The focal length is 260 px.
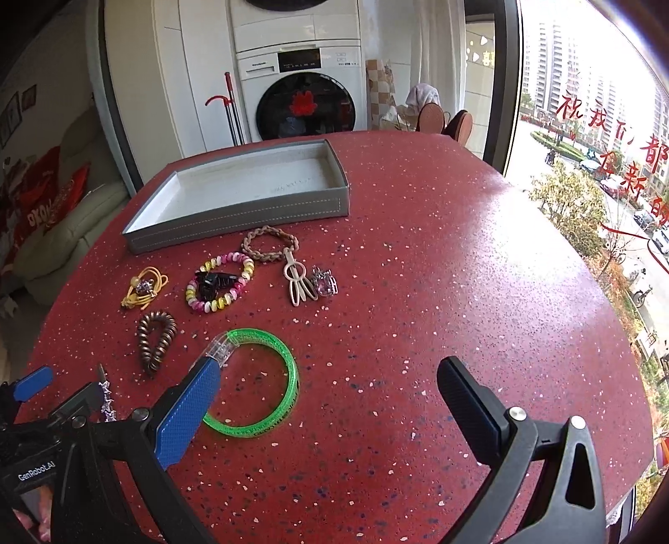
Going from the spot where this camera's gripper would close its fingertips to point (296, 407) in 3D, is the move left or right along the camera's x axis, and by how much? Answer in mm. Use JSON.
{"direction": "left", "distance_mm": 20}

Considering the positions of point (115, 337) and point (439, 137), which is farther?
point (439, 137)

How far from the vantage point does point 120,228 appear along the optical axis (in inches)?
13.68

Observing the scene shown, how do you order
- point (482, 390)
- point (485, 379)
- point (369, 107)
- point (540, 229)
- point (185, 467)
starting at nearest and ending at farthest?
1. point (482, 390)
2. point (185, 467)
3. point (485, 379)
4. point (540, 229)
5. point (369, 107)

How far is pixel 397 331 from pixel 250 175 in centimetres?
34.4

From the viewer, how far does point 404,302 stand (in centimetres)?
19.4

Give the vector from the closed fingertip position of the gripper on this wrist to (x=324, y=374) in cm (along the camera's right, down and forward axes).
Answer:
(-0.3, 2.1, 3.0)

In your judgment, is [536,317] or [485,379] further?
[536,317]

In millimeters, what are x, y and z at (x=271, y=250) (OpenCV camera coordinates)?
(-55, -35, 248)

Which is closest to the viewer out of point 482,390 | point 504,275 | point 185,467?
point 482,390

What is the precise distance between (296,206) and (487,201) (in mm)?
263

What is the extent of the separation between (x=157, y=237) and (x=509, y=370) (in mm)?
377

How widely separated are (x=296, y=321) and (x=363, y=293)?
0.188 feet

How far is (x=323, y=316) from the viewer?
0.192 m

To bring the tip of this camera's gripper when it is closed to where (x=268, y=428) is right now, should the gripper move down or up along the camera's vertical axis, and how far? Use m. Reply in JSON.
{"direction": "down", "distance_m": 0.045}

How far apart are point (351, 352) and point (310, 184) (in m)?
0.248

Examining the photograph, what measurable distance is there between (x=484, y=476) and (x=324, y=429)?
0.348ft

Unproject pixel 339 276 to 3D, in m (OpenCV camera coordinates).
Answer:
(0.010, -0.008, 0.218)

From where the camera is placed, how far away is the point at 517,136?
2.373ft

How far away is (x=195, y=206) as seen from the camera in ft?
1.085

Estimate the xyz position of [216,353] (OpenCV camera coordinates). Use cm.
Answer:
(-7.6, 4.6, 16.1)

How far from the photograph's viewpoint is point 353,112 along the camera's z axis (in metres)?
1.073

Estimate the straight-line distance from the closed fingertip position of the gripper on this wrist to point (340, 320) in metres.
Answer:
0.060

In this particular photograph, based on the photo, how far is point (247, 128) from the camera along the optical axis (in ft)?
3.550

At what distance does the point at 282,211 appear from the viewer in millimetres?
264

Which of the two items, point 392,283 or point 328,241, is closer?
point 392,283

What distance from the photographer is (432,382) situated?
148mm
